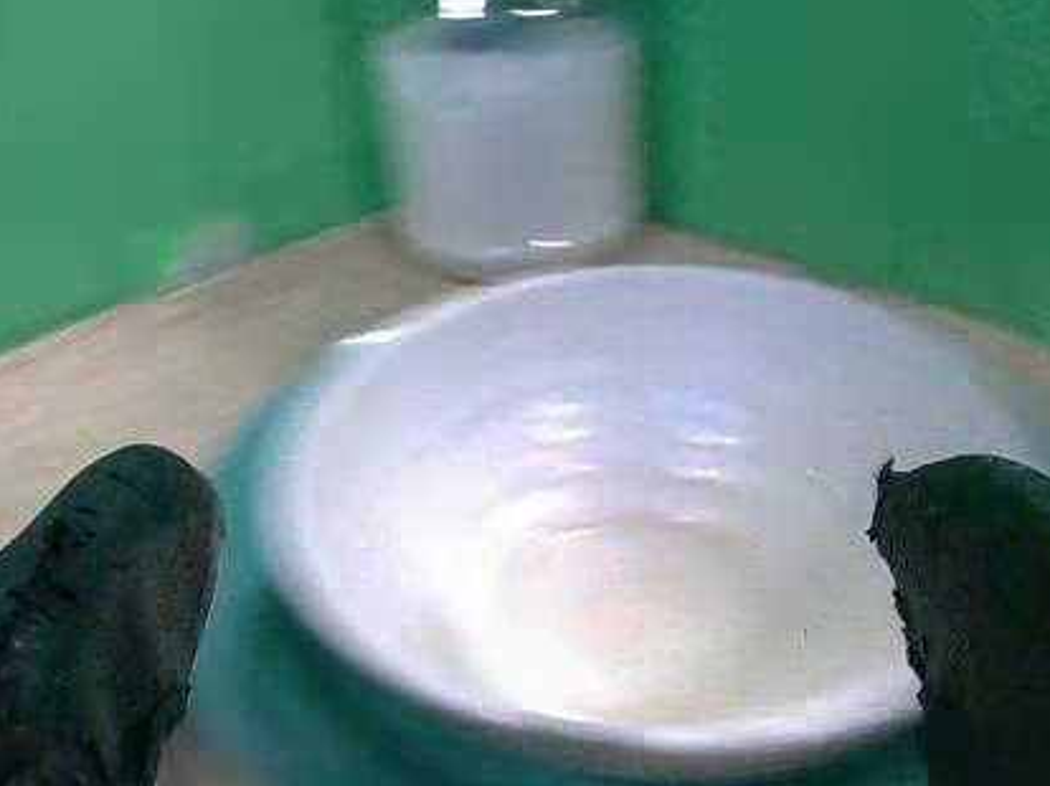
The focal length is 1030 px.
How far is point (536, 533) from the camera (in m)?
0.259
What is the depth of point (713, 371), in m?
0.255
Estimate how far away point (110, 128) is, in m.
0.395
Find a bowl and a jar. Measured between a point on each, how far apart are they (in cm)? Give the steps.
Bowl: pixel (569, 508), depth ≈ 26.2 cm
Jar: pixel (508, 59), depth ≈ 37.1 cm
Difference across the image ≈ 15.2 cm
Depth difference = 37.1 - 26.2 = 10.9 cm
Straight-line distance = √(difference across the image² + depth difference²) = √(15.2² + 10.9²) = 18.7 cm
